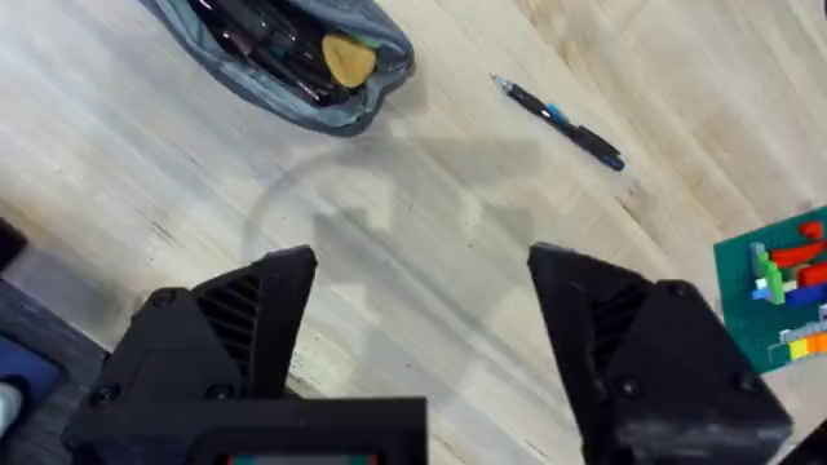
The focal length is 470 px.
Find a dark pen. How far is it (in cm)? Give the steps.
Position in the image: (557, 122)
Opposite edges: (496, 75), (624, 166)
Apparent size = √((624 - 496)² + (166 - 75)²) = 157 px
Actual size ≈ 14.2 cm
Depth = focal length · actual size / apparent size = 470 · 14.2 / 157 = 42.5 cm
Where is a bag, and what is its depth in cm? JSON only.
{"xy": [297, 58], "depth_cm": 35.3}
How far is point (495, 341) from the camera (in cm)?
45.3
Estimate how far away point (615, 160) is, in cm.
42.1
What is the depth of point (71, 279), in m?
0.388
